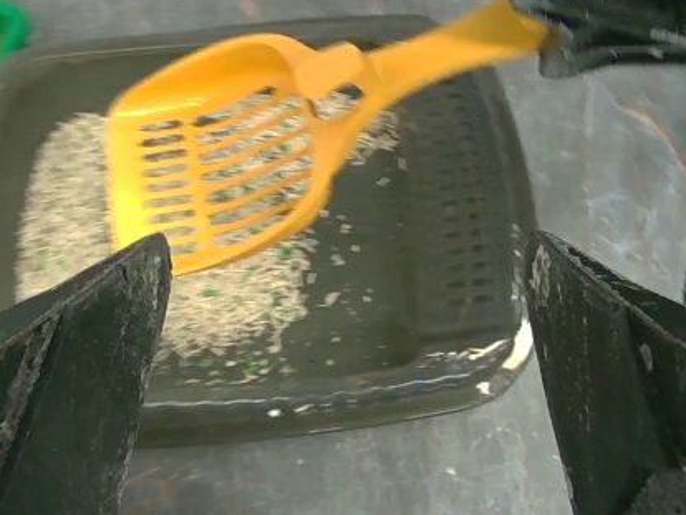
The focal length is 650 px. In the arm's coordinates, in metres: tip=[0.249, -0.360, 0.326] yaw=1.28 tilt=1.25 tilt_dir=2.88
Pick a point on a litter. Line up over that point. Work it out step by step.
Litter: at (62, 229)
Spot straight below the gripper: (389, 366)
Error right in the image ≈ -0.231 m
Error up in the image ≈ 0.095 m
Image right, in the arm's axes = (cos(yaw), sin(yaw)) = (cos(1.28), sin(1.28)) = (0.287, 0.958)
Image up, in the arm's axes = (-sin(yaw), cos(yaw)) = (-0.958, 0.287)
Move = error right × image right + error up × image up = -0.231 × (0.287, 0.958) + 0.095 × (-0.958, 0.287) = (-0.157, -0.194) m
Target = tip + move = (0.249, -0.360) + (-0.157, -0.194) = (0.092, -0.554) m
Length of the move = √((-0.157)² + (-0.194)²) = 0.250 m
Already lined up (within 0.02 m)? 0.250 ≥ 0.02, so no
